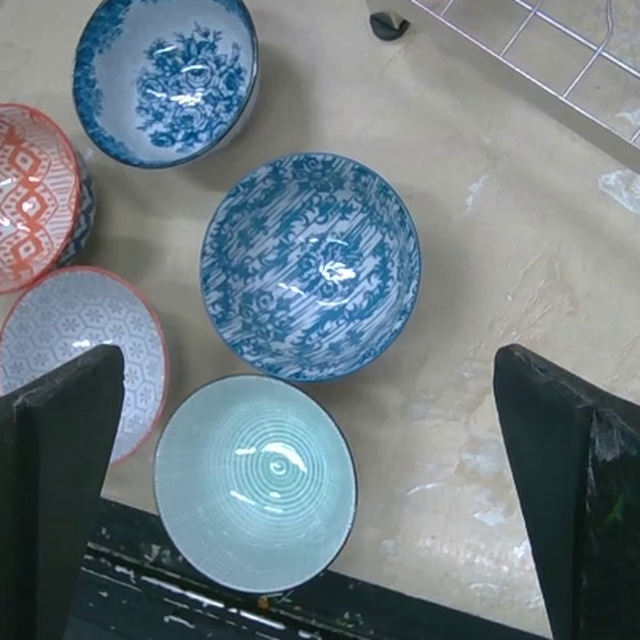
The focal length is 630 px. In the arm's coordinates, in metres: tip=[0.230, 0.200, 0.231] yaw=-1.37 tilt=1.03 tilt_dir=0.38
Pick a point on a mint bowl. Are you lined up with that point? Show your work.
Mint bowl: at (255, 481)
Where the gripper would land, going straight down: (424, 358)
Offset right in the picture ≈ -0.098 m
Offset up in the picture ≈ -0.071 m
Picture right, in the arm's axes = (cos(yaw), sin(yaw)) = (cos(-1.37), sin(-1.37)) = (0.199, -0.980)
Picture up, in the arm's axes = (-sin(yaw), cos(yaw)) = (0.980, 0.199)
Move = offset right · picture right + offset up · picture up = -0.098 · (0.199, -0.980) + (-0.071) · (0.980, 0.199) = (-0.089, 0.082) m
New position = tip + move = (0.230, 0.200) + (-0.089, 0.082) = (0.141, 0.282) m
Length of the move = √((-0.089)² + 0.082²) = 0.121 m
Lined up (within 0.02 m)? 0.121 ≥ 0.02, so no
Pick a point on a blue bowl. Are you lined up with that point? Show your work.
Blue bowl: at (311, 266)
Where the gripper would land, going straight down: (424, 358)
Offset right in the picture ≈ -0.063 m
Offset up in the picture ≈ 0.055 m
Picture right, in the arm's axes = (cos(yaw), sin(yaw)) = (cos(-1.37), sin(-1.37)) = (0.199, -0.980)
Picture up, in the arm's axes = (-sin(yaw), cos(yaw)) = (0.980, 0.199)
Move = offset right · picture right + offset up · picture up = -0.063 · (0.199, -0.980) + 0.055 · (0.980, 0.199) = (0.041, 0.073) m
New position = tip + move = (0.230, 0.200) + (0.041, 0.073) = (0.271, 0.273) m
Length of the move = √(0.041² + 0.073²) = 0.084 m
Lined up (within 0.02 m)? 0.084 ≥ 0.02, so no
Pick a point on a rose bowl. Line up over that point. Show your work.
Rose bowl: at (167, 62)
Where the gripper would land, going straight down: (424, 358)
Offset right in the picture ≈ -0.155 m
Offset up in the picture ≈ 0.190 m
Picture right, in the arm's axes = (cos(yaw), sin(yaw)) = (cos(-1.37), sin(-1.37)) = (0.199, -0.980)
Picture up, in the arm's axes = (-sin(yaw), cos(yaw)) = (0.980, 0.199)
Move = offset right · picture right + offset up · picture up = -0.155 · (0.199, -0.980) + 0.190 · (0.980, 0.199) = (0.155, 0.190) m
New position = tip + move = (0.230, 0.200) + (0.155, 0.190) = (0.385, 0.390) m
Length of the move = √(0.155² + 0.190²) = 0.245 m
Lined up to begin with (within 0.02 m)? 0.245 ≥ 0.02, so no
